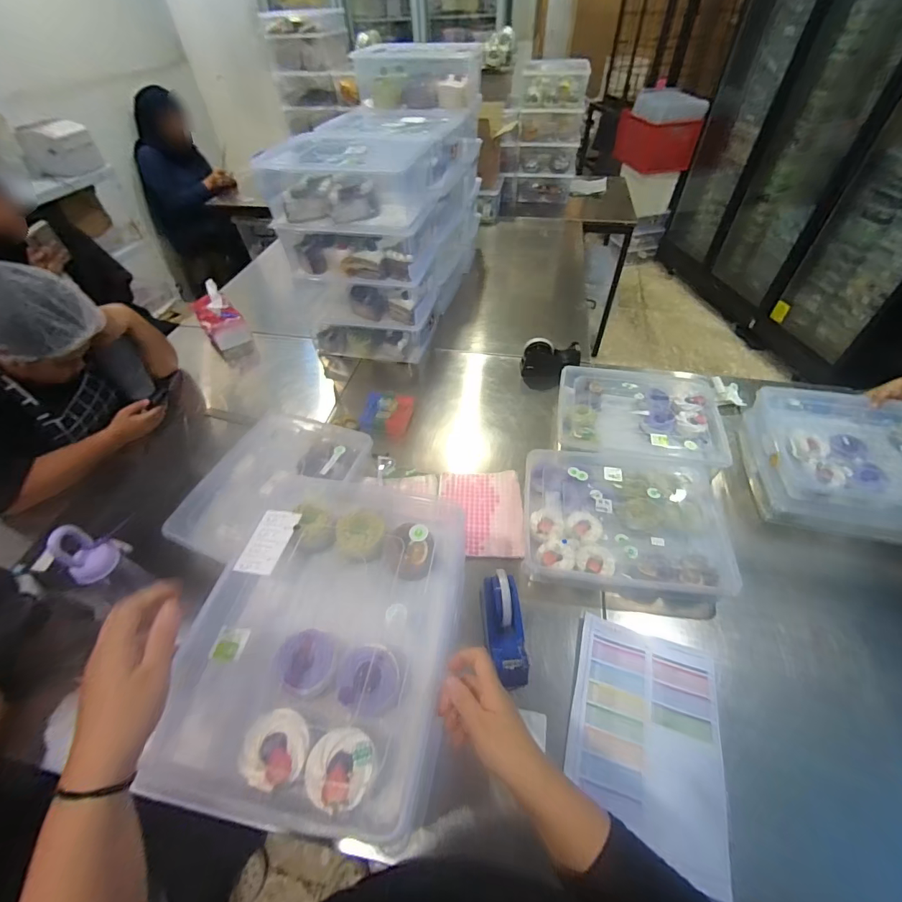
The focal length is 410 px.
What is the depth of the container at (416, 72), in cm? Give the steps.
Endpoints: (353, 73), (481, 74)
Actual size ≈ 37.2 cm
Size in pixels = √((481 - 353)² + (74 - 73)²) = 128 px
Distance = focal length × actual size / size in pixels = 410 × 37.2 / 128 = 119.2 cm
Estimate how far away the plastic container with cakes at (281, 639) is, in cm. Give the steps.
Endpoints: (361, 483), (269, 832)
Actual size ≈ 44.1 cm
Size in pixels = √((361 - 269)² + (832 - 483)²) = 361 px
Distance = focal length × actual size / size in pixels = 410 × 44.1 / 361 = 50.1 cm
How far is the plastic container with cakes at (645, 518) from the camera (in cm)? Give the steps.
Endpoints: (525, 520), (730, 536)
Actual size ≈ 41.0 cm
Size in pixels = √((730 - 525)² + (536 - 520)²) = 206 px
Distance = focal length × actual size / size in pixels = 410 × 41.0 / 206 = 81.6 cm
